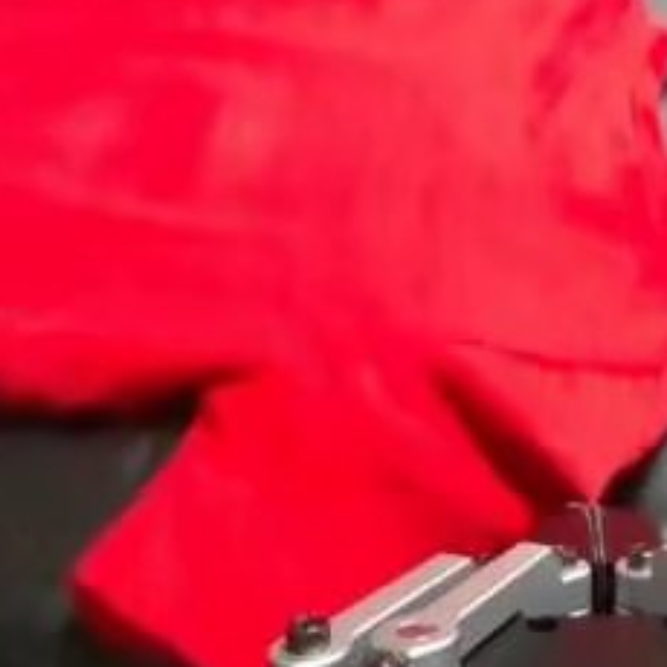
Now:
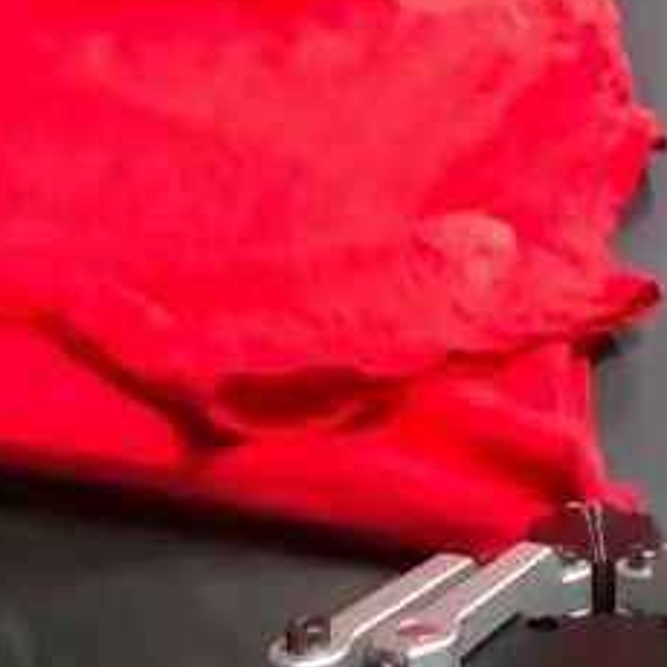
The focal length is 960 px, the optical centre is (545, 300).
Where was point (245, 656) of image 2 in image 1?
hidden
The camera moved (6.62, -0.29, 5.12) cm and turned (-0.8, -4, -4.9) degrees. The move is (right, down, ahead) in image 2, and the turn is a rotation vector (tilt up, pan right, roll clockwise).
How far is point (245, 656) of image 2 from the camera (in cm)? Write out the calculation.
Same point in image 1: hidden, so can't triangulate
Estimated depth: about 22.8 cm
